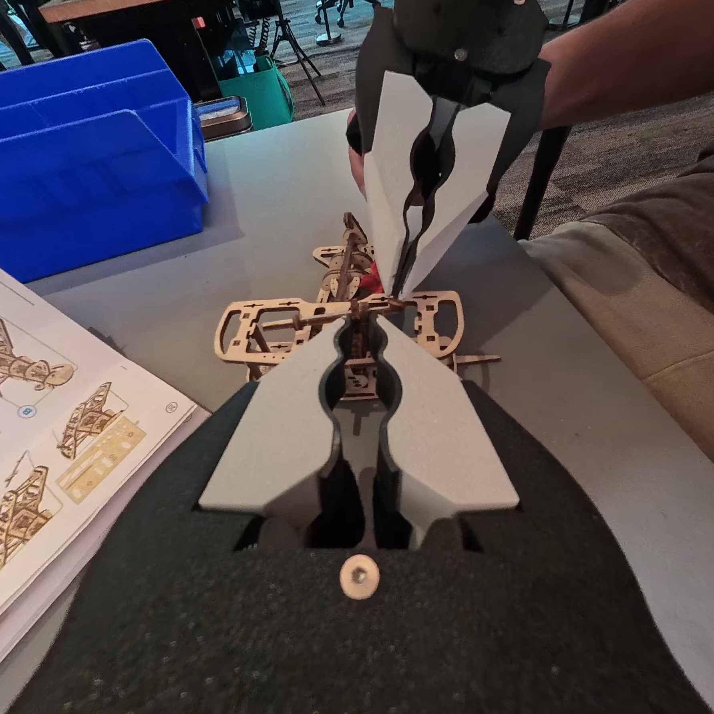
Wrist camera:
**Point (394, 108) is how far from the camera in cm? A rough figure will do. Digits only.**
15

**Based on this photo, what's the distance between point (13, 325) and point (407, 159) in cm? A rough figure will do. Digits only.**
24

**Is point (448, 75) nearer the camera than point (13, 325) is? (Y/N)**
Y

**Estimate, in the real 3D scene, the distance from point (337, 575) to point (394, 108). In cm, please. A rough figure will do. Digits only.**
18

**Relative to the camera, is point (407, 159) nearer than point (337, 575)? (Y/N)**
N

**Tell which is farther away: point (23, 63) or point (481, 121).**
point (23, 63)

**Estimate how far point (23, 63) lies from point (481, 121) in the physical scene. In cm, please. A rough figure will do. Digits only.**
224

